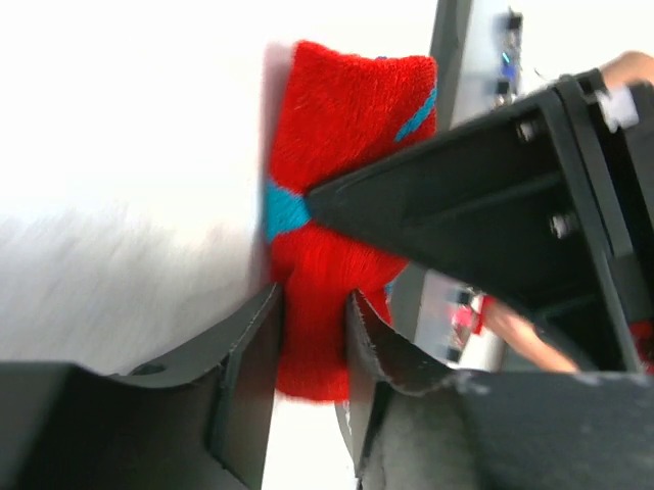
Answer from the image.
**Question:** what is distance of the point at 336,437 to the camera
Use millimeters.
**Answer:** It's 282 millimeters away.

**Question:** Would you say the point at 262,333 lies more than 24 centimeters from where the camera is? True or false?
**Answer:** false

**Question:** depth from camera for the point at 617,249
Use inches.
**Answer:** Looks like 4.4 inches.

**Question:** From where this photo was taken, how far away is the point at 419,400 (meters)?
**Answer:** Roughly 0.042 meters from the viewpoint.

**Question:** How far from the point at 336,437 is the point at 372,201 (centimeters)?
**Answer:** Just about 20.7 centimeters.

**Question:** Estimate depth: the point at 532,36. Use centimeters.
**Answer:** About 99.8 centimeters.

